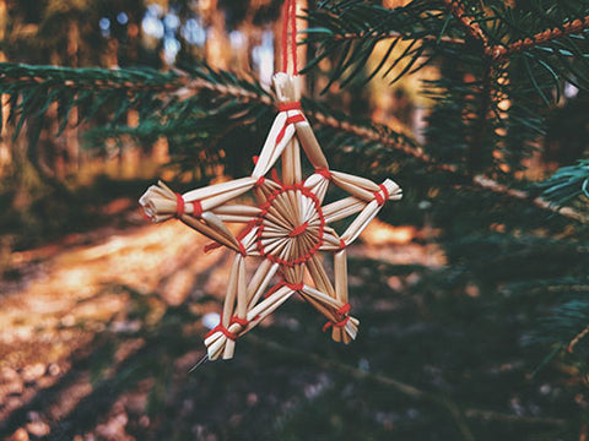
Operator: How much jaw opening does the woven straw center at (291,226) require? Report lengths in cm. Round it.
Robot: About 2 cm, judging by the image.
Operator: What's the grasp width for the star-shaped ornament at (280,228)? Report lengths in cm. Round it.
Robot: 9 cm, roughly.
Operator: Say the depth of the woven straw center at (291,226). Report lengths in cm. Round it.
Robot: It's roughly 14 cm from the lens.
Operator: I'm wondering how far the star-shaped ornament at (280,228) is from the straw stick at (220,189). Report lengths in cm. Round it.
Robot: Best guess: 2 cm.
